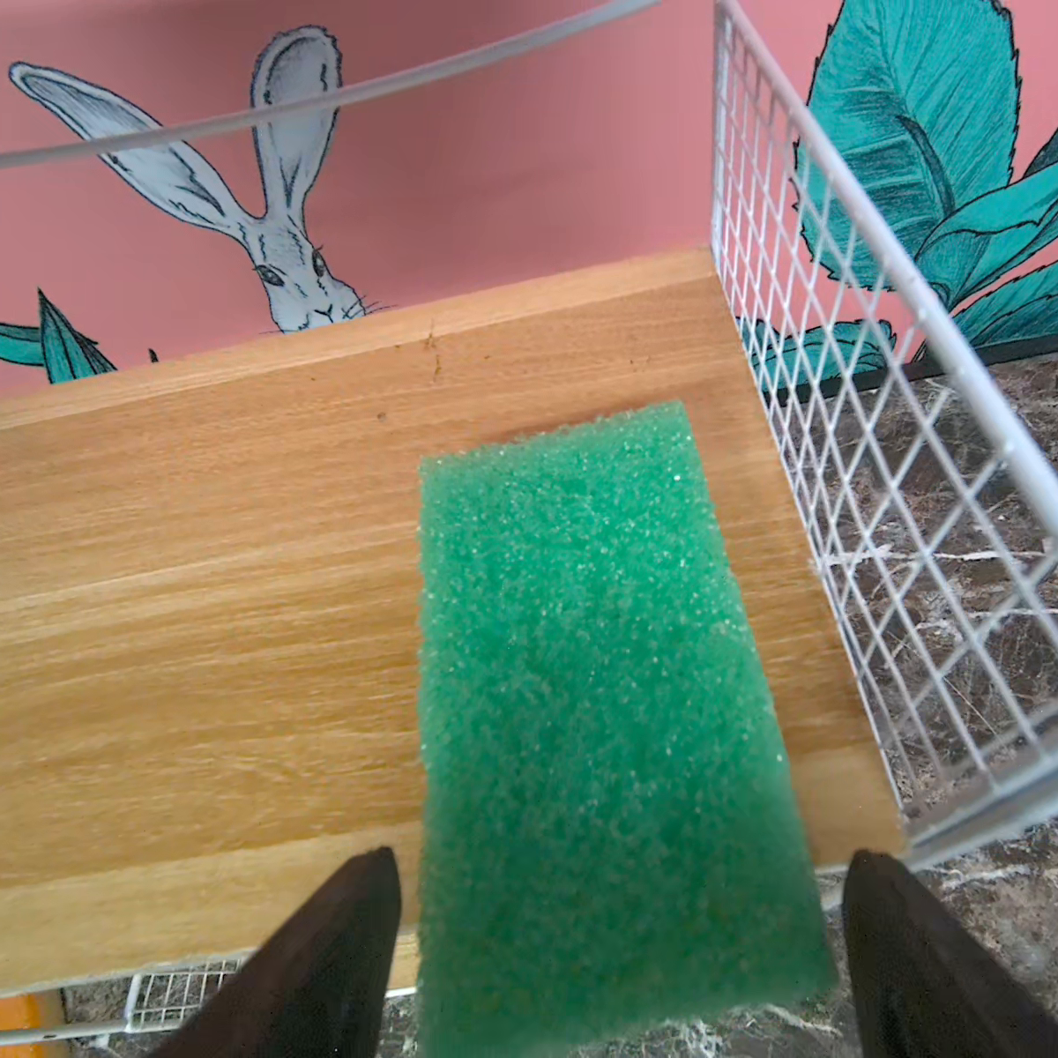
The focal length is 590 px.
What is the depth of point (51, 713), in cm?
15.3
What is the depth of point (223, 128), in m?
0.344
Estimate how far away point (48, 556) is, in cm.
18.1
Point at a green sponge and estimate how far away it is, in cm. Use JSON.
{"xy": [619, 887], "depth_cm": 9.9}
